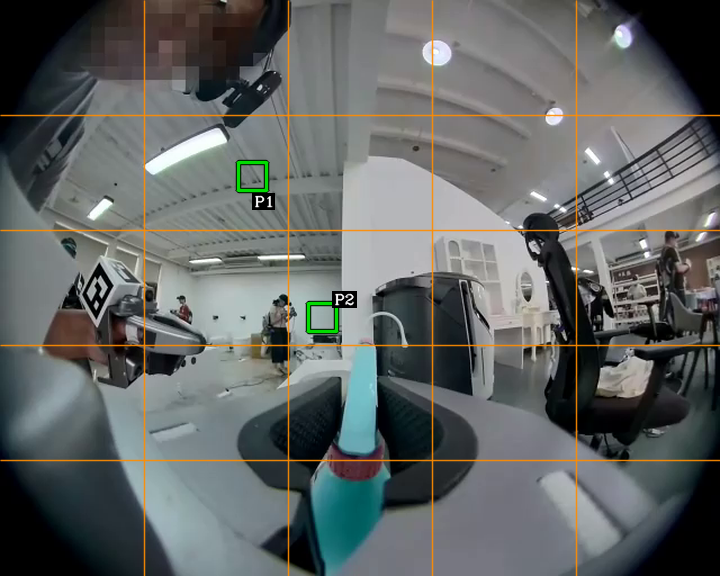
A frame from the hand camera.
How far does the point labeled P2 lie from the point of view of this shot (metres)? 4.76 m.
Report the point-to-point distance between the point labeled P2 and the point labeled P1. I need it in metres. 3.77 m.
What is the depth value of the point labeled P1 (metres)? 1.81 m.
